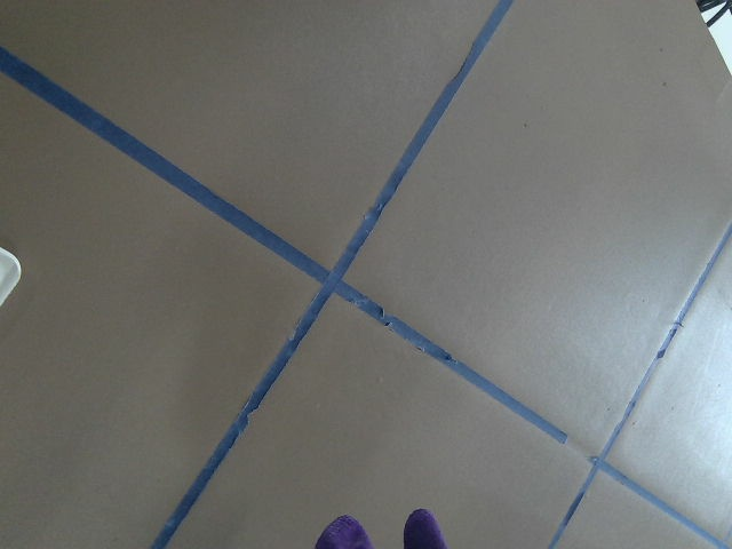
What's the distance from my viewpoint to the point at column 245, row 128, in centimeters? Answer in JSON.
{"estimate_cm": 30.9}
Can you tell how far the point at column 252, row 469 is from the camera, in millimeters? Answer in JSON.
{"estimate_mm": 360}
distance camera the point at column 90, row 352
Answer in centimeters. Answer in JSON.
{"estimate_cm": 29.4}
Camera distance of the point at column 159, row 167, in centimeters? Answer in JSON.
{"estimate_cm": 29.1}
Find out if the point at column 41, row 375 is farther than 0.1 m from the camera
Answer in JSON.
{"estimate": true}
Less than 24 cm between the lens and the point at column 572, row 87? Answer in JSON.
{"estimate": false}
